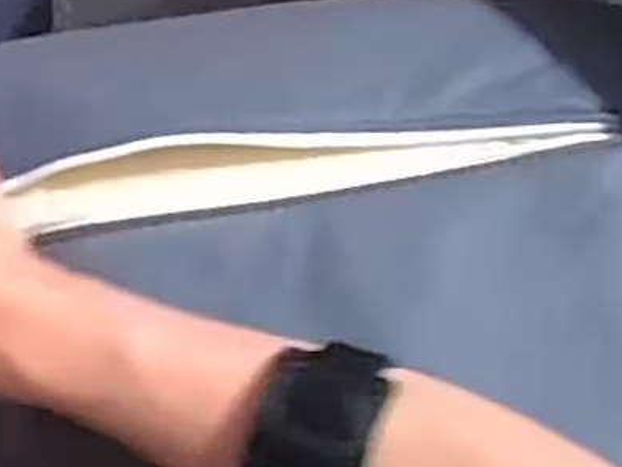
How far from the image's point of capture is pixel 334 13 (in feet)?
1.540

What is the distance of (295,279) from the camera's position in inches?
16.70

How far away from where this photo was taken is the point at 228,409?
0.344 metres

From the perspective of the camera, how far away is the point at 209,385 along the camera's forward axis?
34.6 centimetres

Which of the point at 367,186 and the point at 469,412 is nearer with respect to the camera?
the point at 469,412

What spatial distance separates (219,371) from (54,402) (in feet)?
0.167

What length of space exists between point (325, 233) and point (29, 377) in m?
0.126

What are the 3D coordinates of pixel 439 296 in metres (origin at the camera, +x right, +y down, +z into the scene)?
(0.047, 0.023, 0.428)

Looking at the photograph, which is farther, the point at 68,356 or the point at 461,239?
the point at 461,239

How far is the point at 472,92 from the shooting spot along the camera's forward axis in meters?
0.450

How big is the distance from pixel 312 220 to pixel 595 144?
0.111 metres

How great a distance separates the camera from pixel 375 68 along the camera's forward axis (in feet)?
1.478

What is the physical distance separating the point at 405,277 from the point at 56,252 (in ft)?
0.413

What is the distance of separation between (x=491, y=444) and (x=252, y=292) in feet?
0.374

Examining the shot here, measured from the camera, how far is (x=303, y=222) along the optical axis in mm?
427

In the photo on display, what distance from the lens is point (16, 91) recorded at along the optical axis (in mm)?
432

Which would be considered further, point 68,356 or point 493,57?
point 493,57

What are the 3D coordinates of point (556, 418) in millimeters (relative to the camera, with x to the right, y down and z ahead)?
(86, 65, 416)

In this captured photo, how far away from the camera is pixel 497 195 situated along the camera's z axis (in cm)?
43.4

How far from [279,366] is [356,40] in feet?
0.531

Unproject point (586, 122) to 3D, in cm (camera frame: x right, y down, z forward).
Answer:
(10.5, -4.2, 44.6)
